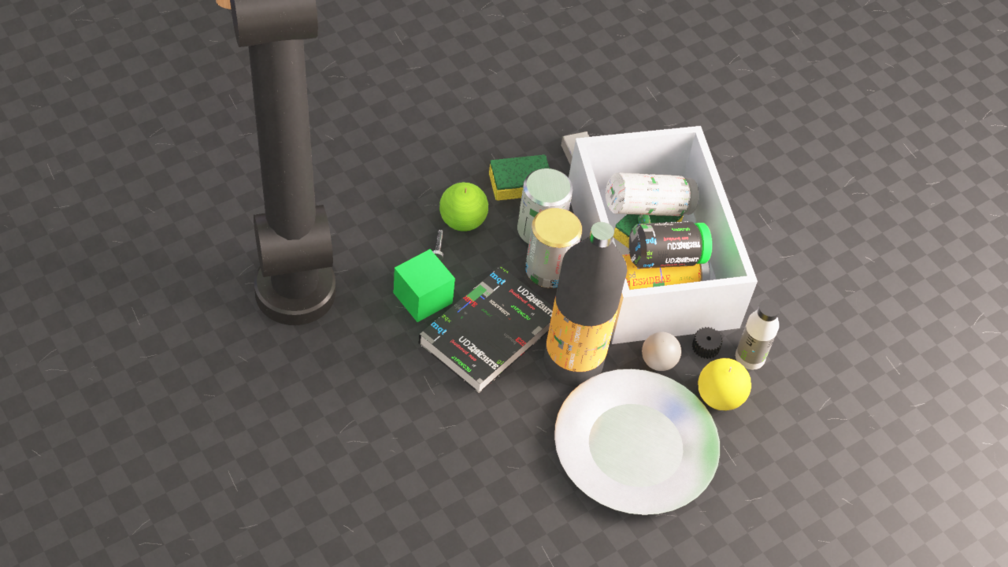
* **d(the can at (550, 245), the gear at (707, 342)):** 1 ft.
* **straight-line distance the jar at (651, 194) to the book at (488, 329):** 1 ft.
* **the book at (488, 329) distance from lens:** 7 ft.
* **sensor-to-jar at (651, 194) distance:** 7 ft.
* **pixel (698, 426) ↔ pixel (194, 156) distance:** 3 ft.
* **Euclidean distance pixel (646, 285) to pixel (861, 398):** 1 ft.
* **the can at (550, 245) depth value:** 7 ft.
